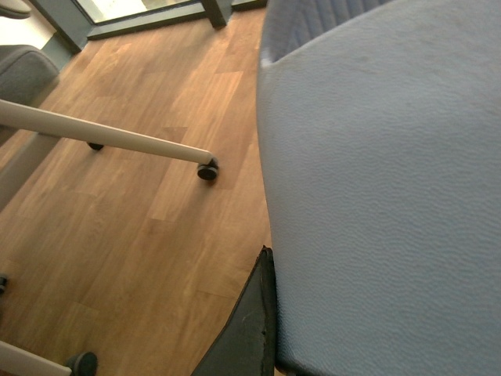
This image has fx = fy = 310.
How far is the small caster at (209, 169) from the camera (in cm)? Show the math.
Actual span ≈ 4.8 cm
Endpoints: (197, 169), (218, 169)
Span in pixels = 218 - 197 = 21 px
Distance = focal length × actual span / span in pixels = 310 × 4.8 / 21 = 70.9 cm
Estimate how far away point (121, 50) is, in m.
1.315
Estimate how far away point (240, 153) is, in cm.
77.0
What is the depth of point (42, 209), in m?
0.984
